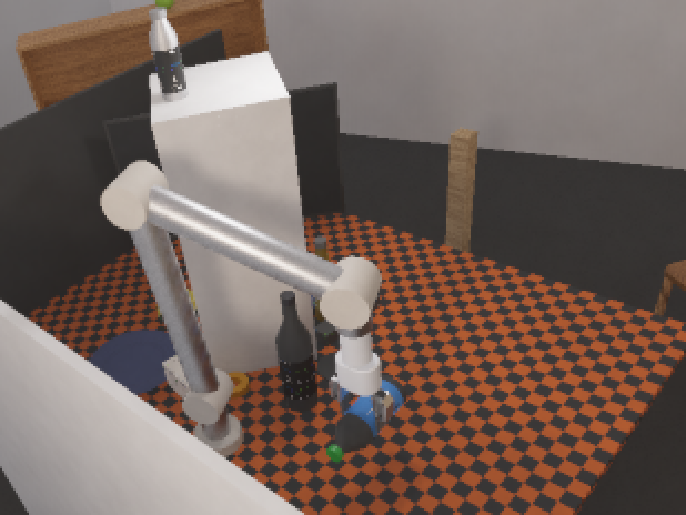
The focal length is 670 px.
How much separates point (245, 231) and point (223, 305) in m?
0.441

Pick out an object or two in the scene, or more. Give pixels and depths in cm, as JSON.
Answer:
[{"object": "bottle", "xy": [362, 420], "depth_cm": 121.6}, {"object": "plate", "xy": [136, 358], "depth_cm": 163.8}]

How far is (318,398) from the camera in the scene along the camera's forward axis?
150.0 cm

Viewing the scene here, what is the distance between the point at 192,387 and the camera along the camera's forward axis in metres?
1.283

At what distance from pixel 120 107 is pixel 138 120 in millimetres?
186

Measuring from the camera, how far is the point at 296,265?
105.2 cm

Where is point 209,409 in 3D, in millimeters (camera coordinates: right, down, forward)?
(-261, 300, 1286)

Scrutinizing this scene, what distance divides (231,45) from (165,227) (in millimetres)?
1785

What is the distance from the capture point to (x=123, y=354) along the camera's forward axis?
1.654 metres

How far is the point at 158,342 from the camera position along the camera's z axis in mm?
1675

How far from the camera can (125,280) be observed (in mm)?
1933

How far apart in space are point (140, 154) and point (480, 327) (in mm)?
992

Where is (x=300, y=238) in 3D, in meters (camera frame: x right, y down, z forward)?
(-0.089, -0.039, 1.414)

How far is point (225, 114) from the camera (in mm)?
1231

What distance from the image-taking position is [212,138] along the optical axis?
124.9 centimetres
